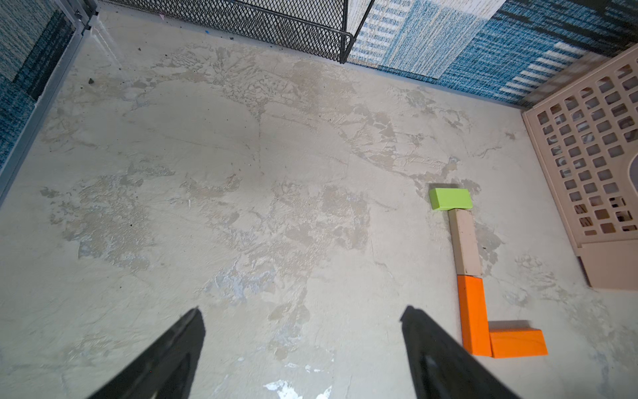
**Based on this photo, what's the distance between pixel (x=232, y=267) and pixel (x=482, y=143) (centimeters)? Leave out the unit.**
46.4

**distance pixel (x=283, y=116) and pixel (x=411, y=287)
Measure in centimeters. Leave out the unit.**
29.1

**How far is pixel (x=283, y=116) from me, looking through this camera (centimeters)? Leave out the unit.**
33.6

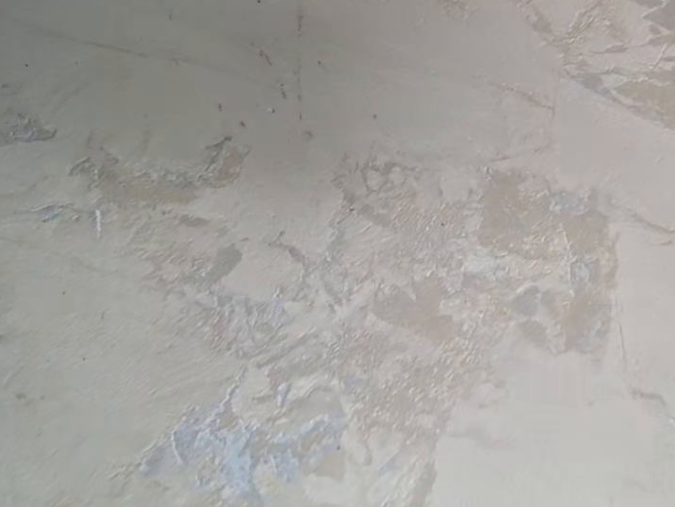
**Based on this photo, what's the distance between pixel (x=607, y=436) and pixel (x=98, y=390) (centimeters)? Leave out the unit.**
21.5

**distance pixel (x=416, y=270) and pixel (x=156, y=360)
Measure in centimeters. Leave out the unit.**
11.3

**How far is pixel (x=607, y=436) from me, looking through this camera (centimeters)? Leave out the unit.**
27.9

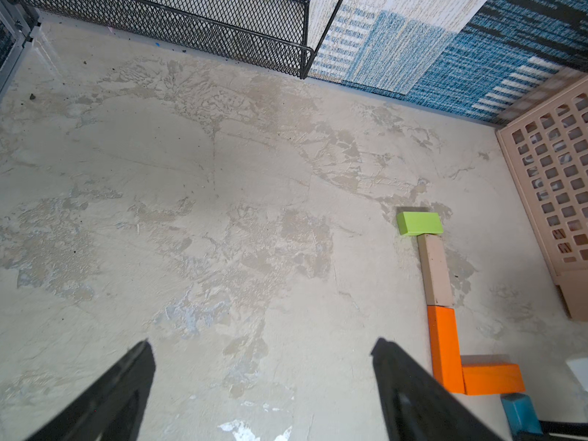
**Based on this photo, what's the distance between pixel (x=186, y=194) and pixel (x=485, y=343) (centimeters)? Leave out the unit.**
43.3

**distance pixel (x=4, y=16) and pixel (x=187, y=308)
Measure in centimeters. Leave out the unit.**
41.3

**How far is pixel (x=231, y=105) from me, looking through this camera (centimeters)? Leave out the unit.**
34.8

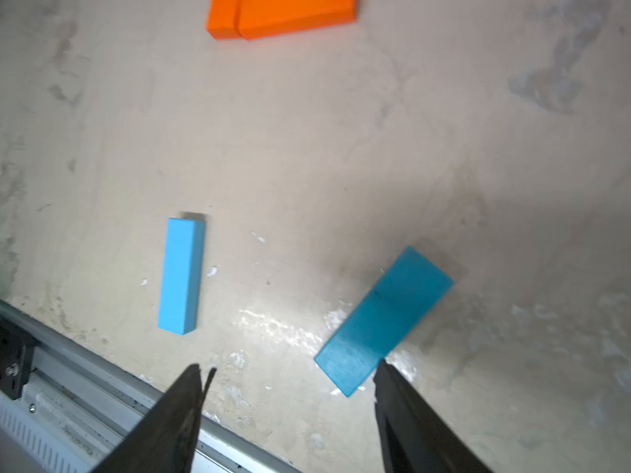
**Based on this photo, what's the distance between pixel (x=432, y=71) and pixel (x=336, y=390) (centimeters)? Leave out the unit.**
20.0

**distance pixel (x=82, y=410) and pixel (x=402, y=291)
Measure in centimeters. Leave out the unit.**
33.5

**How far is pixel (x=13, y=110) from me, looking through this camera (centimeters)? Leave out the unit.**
31.3

